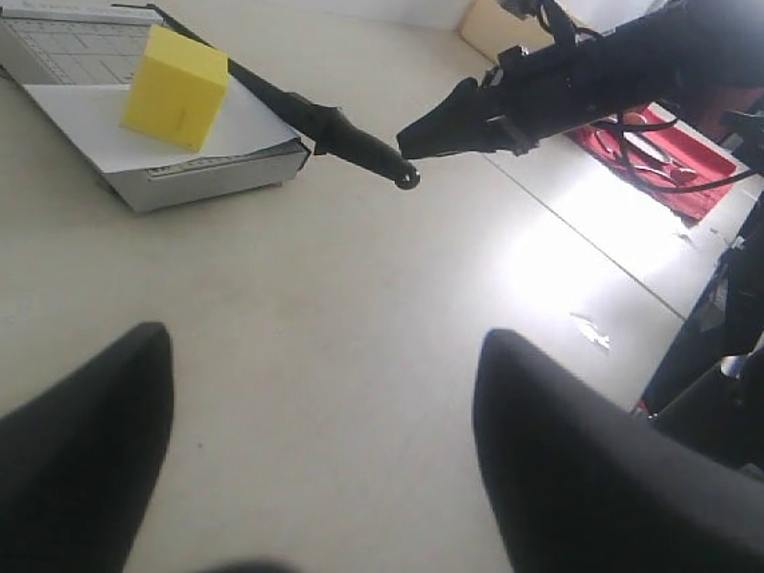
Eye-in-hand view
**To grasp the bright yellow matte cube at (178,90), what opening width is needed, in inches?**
About 2.4 inches.

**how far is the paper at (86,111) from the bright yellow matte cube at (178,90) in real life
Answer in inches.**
About 2.8 inches.

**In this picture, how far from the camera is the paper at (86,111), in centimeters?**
About 46.6 centimeters.

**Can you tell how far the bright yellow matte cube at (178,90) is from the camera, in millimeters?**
About 456 millimeters.

